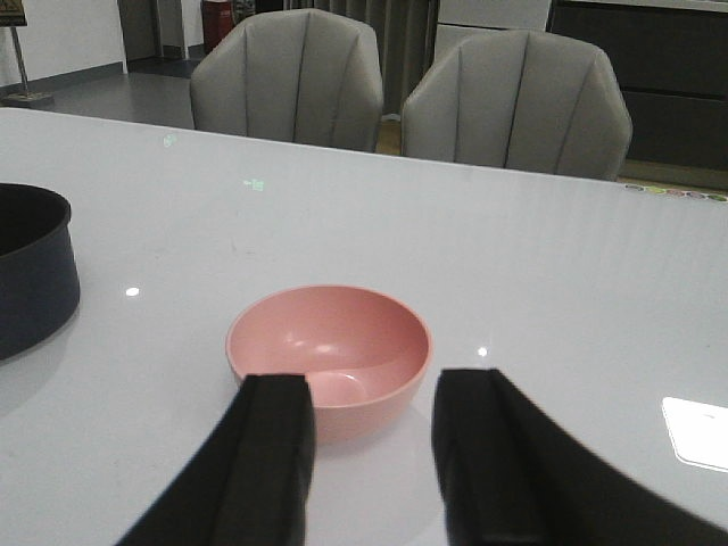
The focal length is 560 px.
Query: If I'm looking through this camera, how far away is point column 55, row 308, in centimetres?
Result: That's 44.3 centimetres.
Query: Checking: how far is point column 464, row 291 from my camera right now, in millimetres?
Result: Its depth is about 546 millimetres.
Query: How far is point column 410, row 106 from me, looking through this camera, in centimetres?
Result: It's roughly 123.1 centimetres from the lens.
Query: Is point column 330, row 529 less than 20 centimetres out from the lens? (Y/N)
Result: N
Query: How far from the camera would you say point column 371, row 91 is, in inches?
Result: 50.3 inches or so.
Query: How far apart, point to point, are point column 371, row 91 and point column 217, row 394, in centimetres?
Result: Estimated: 100.6 centimetres.
